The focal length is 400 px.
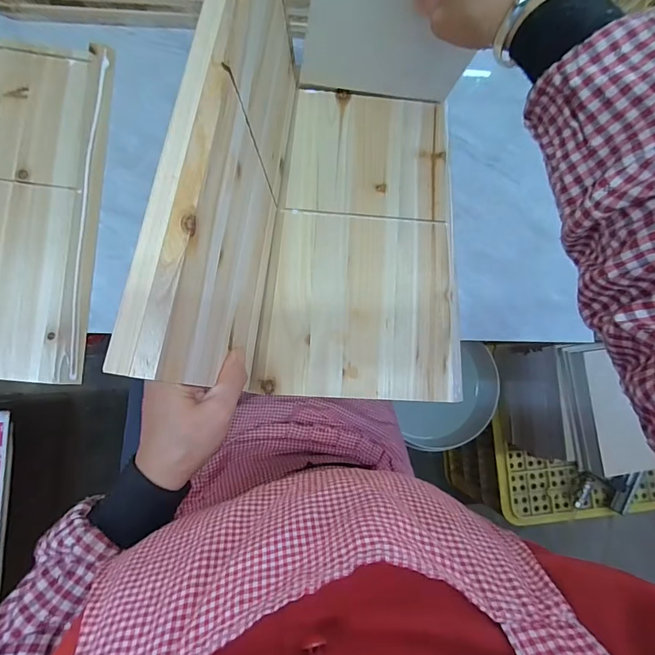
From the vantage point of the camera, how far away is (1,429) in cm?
65.6

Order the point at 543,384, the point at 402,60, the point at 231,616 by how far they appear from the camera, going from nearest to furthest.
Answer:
1. the point at 231,616
2. the point at 402,60
3. the point at 543,384

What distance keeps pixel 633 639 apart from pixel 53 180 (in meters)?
0.554

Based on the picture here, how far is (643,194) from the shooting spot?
21.8 centimetres

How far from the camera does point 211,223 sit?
25.9 cm

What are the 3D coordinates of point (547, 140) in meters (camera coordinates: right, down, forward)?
(0.150, -0.128, 0.271)

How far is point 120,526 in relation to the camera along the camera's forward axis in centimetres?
27.1

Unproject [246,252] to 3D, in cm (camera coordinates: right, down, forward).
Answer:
(-7.0, -6.5, 34.5)

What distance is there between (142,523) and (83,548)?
0.117 ft

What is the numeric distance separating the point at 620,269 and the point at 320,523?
0.754ft

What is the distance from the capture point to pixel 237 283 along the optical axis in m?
0.327

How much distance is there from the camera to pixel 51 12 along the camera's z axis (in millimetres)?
443

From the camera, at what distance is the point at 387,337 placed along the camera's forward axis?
1.419 feet

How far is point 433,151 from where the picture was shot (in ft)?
1.527

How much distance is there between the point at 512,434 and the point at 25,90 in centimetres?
93.9

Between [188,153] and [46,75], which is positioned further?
[46,75]

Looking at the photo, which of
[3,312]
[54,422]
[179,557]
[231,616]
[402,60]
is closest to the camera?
[231,616]

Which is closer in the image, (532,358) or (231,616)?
(231,616)

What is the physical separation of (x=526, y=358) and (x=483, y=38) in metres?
0.599

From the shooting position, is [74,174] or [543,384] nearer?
[74,174]

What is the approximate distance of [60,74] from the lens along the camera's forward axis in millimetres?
430

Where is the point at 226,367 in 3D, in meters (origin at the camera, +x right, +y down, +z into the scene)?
(-0.080, 0.032, 0.317)

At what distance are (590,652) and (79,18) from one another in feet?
2.237
